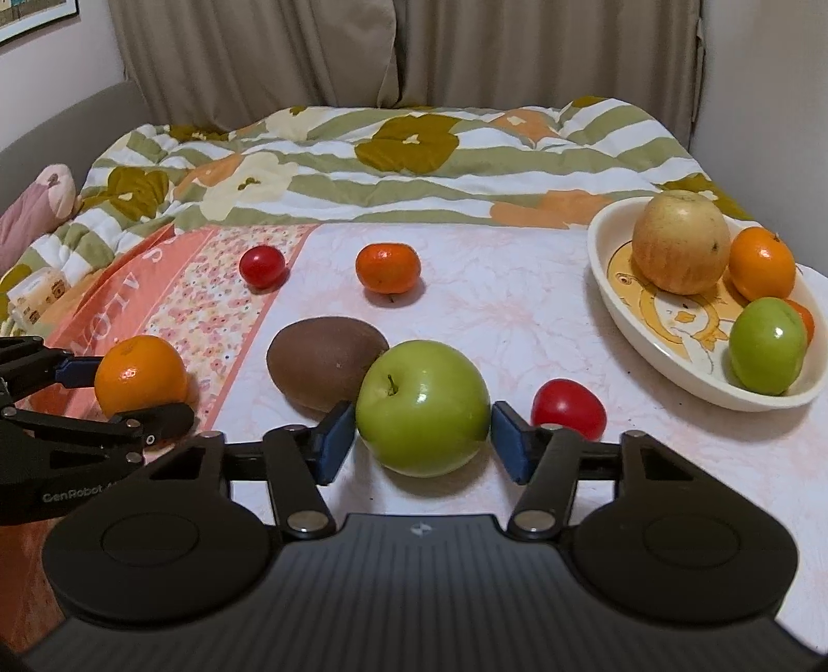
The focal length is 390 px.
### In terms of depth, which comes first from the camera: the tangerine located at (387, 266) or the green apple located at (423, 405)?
The green apple.

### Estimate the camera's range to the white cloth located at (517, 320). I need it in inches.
8.7 inches.

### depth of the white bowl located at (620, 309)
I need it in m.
0.174 metres.

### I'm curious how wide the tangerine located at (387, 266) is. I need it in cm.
3.9 centimetres.

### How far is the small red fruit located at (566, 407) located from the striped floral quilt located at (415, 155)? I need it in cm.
76.5 centimetres.

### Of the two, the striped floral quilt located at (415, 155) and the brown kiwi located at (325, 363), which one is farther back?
The striped floral quilt.

